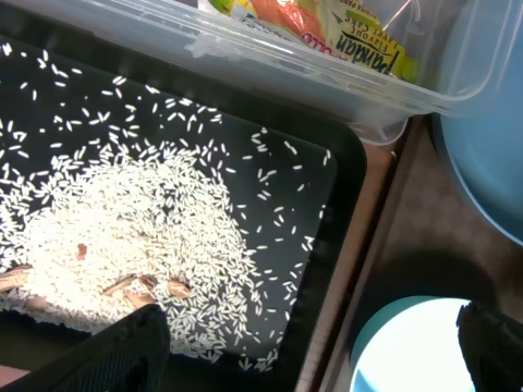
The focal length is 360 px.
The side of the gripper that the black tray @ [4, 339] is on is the left.
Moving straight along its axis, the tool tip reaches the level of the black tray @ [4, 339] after 8.4 cm.
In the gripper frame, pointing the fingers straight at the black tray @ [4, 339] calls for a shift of 18.9 cm to the left and 10.2 cm down.
